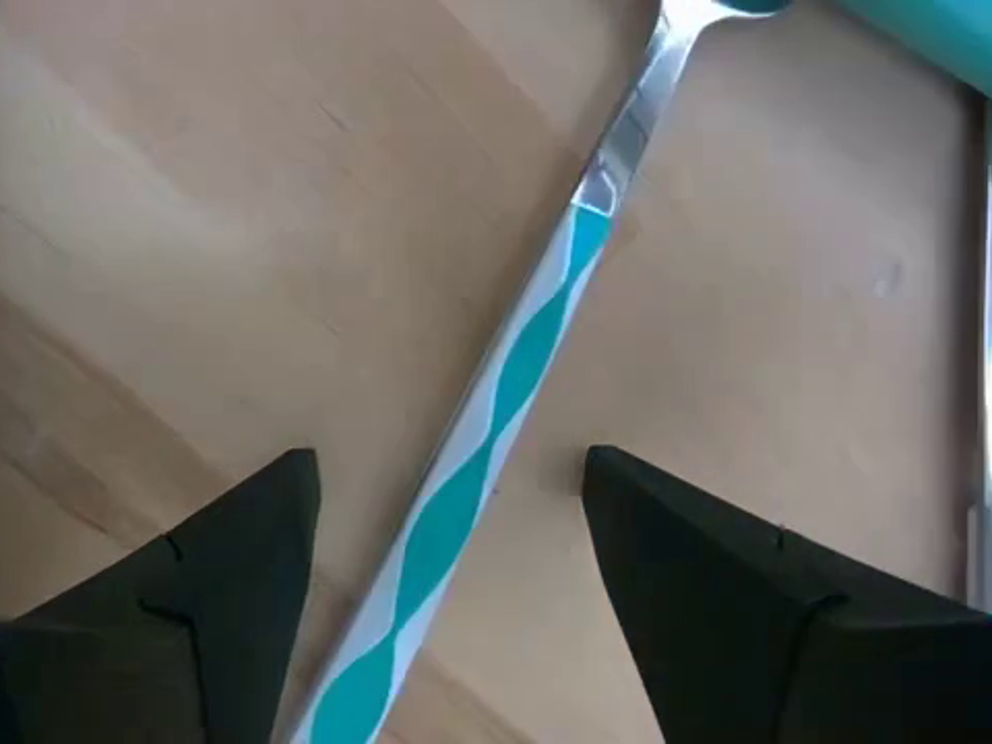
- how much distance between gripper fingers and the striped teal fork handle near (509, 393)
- The striped teal fork handle near (509, 393) lies roughly 1.7 cm from the fingertips.
